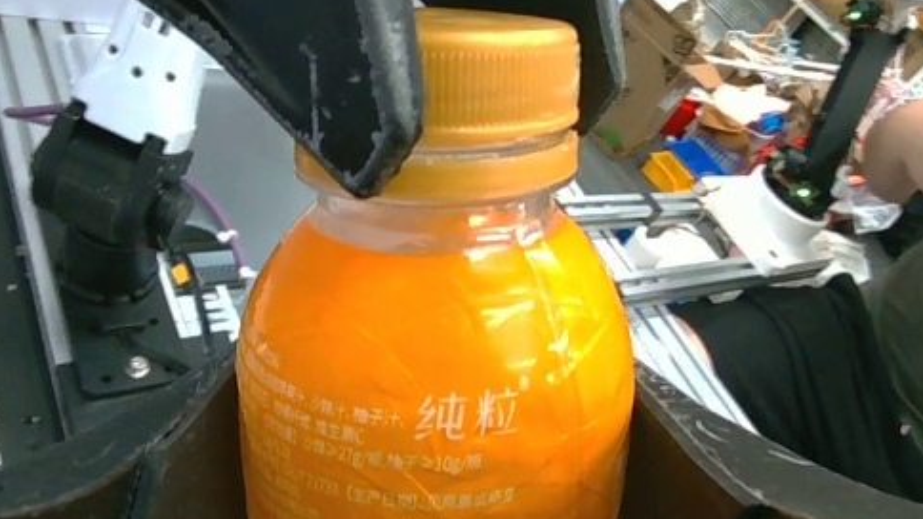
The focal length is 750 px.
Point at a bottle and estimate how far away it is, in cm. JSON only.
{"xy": [435, 353], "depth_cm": 9.3}
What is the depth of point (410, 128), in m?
0.077
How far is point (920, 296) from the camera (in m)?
0.880
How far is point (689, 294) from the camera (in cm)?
85.6
